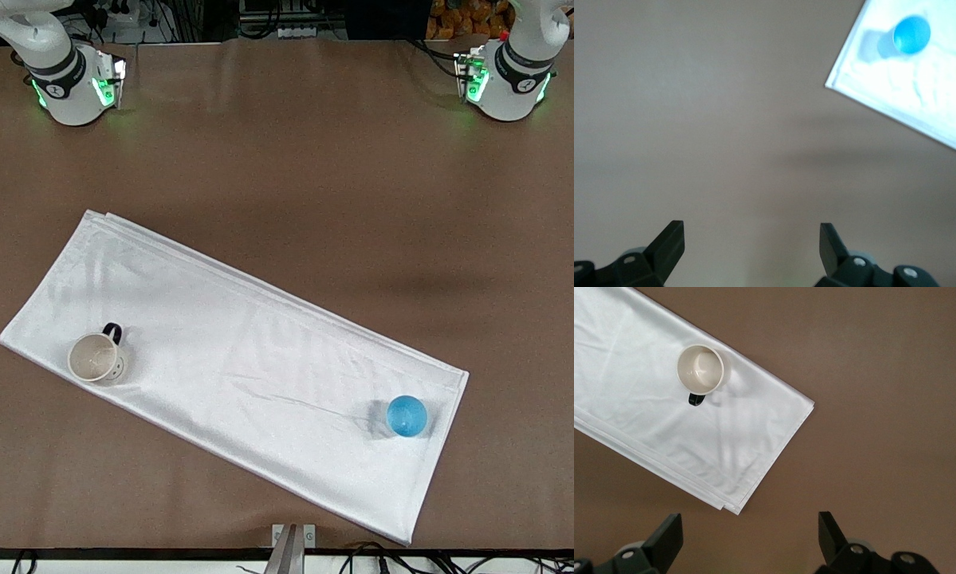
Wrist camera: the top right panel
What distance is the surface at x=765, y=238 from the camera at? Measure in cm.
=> roughly 60.6 centimeters
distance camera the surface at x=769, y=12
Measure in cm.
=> roughly 50.4 centimeters
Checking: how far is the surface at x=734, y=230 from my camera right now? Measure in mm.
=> roughly 602 millimeters
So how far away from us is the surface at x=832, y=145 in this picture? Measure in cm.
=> roughly 56.1 centimeters
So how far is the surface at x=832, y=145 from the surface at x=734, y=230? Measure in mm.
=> roughly 332 millimeters
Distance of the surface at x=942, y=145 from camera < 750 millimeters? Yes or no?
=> yes
